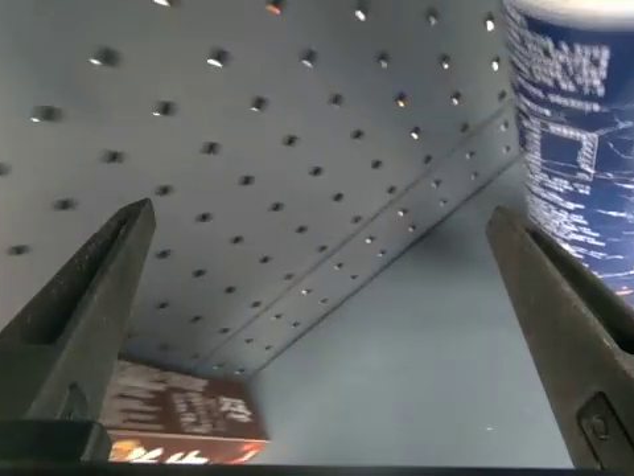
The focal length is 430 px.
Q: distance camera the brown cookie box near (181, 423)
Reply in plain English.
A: Relative to the camera, the brown cookie box near (181, 423) sits at a depth of 21.4 centimetres.
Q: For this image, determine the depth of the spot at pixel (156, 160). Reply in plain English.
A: Looking through the camera, the spot at pixel (156, 160) is about 15.4 centimetres away.
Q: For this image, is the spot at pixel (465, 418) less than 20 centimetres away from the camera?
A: No
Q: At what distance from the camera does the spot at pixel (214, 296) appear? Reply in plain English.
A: From the lens, the spot at pixel (214, 296) is about 22.5 centimetres away.
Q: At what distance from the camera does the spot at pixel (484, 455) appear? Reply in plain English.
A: Measured from the camera, the spot at pixel (484, 455) is 22.7 centimetres away.
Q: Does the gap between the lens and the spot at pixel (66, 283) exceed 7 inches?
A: No
